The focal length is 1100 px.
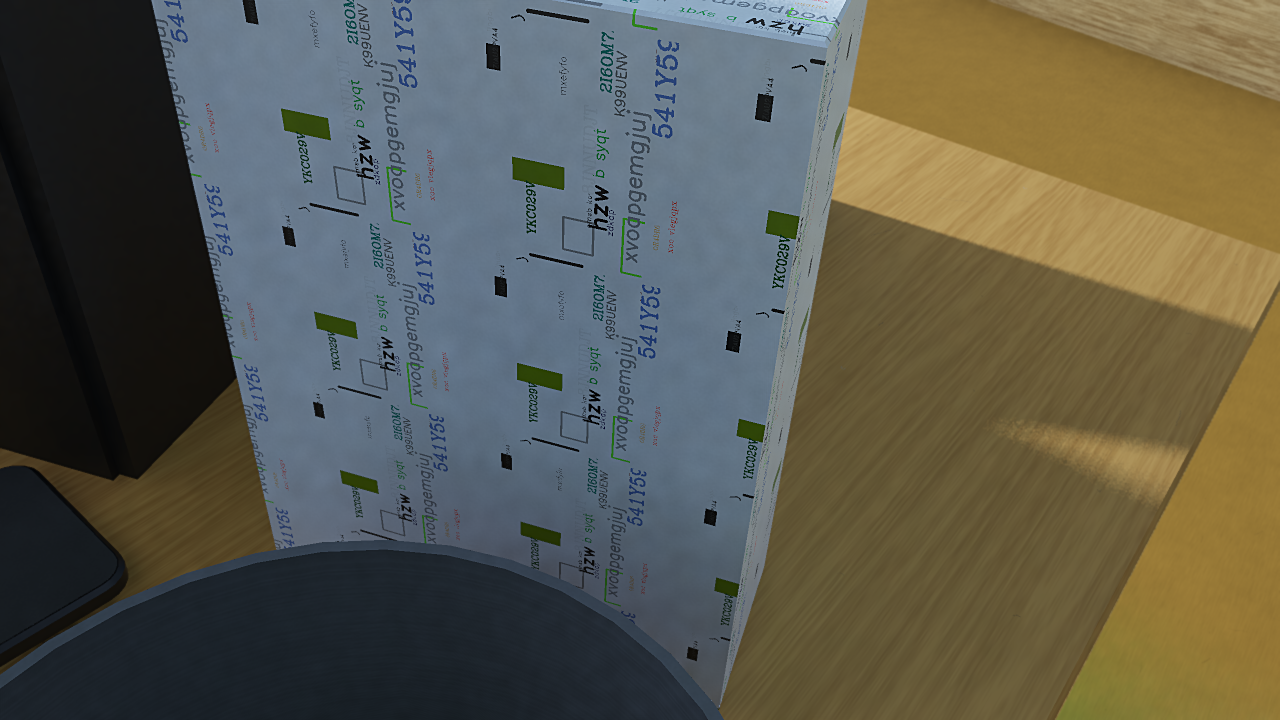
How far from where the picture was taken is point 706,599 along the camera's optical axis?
305 mm

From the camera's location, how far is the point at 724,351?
0.252 m

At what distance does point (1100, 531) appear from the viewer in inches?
15.78

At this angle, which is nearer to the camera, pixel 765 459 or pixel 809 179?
pixel 809 179

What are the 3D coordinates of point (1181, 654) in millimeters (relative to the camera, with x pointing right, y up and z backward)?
(693, -377, -1404)

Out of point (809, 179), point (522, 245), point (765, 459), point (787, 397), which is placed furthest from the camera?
point (787, 397)

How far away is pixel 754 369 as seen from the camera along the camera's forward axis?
0.828 ft

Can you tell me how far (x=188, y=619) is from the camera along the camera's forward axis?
24.7 cm

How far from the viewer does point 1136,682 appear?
4.483 ft

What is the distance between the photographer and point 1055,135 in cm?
257.1

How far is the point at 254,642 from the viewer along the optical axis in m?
0.261

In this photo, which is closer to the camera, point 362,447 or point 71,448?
point 362,447

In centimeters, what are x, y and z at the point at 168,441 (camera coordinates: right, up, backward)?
(-17.6, -3.0, -40.9)

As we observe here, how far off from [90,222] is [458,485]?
14.8 centimetres

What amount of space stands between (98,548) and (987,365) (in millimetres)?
353

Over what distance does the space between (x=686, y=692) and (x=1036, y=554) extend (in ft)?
0.688

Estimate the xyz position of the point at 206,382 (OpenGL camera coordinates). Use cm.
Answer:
(-16.8, -0.9, -42.4)

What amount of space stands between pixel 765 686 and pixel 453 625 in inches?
4.66

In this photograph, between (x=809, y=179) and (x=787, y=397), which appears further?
(x=787, y=397)

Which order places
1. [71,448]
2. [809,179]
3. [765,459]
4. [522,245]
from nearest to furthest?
1. [809,179]
2. [522,245]
3. [765,459]
4. [71,448]

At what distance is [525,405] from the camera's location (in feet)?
0.927

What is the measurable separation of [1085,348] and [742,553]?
27.0cm

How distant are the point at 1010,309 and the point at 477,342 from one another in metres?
0.318
